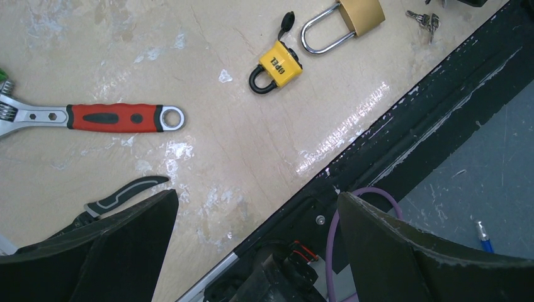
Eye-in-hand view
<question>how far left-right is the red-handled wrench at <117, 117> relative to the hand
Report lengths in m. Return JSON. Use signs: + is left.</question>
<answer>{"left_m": 0.17}</answer>
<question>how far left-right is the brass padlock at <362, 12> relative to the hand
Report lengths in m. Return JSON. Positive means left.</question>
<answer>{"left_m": -0.13}</answer>
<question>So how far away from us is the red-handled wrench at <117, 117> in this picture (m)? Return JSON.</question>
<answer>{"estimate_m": 0.32}</answer>
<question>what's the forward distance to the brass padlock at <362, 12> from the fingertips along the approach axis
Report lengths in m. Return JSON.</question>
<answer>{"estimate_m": 0.28}</answer>
